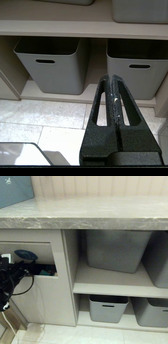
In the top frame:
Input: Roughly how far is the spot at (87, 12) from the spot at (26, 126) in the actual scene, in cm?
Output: Close to 60.5 cm.
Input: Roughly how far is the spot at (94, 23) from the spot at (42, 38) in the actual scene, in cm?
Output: Close to 39.2 cm.
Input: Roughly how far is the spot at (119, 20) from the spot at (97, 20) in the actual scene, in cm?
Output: Close to 8.0 cm.
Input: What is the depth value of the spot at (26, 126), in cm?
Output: Roughly 79.0 cm.
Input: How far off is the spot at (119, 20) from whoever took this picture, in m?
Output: I'd say 0.480 m.
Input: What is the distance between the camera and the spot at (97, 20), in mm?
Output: Estimated at 517 mm.
